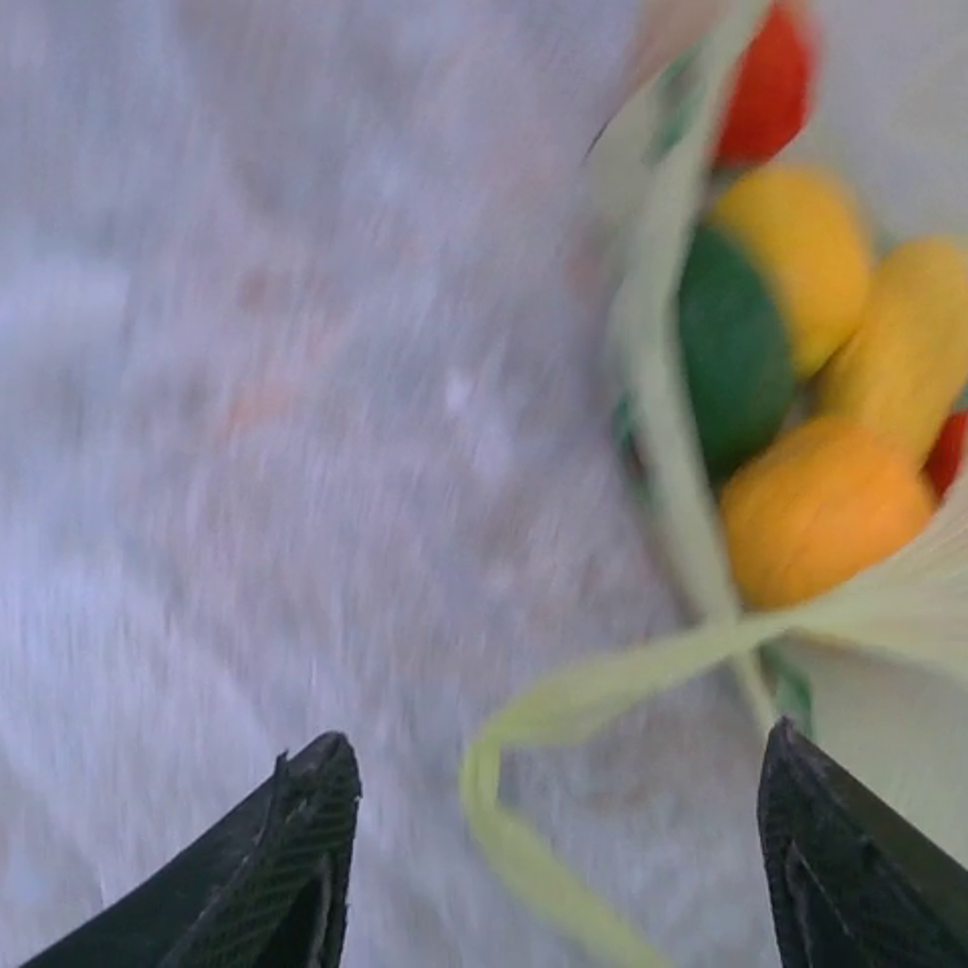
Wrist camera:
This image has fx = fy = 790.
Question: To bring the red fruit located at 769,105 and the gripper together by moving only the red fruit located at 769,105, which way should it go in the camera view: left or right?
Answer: left

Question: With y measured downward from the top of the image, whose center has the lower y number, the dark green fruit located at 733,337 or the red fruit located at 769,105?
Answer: the red fruit

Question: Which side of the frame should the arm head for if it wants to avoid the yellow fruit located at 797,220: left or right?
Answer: left

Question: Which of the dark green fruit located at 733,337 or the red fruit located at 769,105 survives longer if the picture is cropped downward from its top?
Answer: the dark green fruit

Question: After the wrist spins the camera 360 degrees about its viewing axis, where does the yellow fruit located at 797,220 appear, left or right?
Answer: right

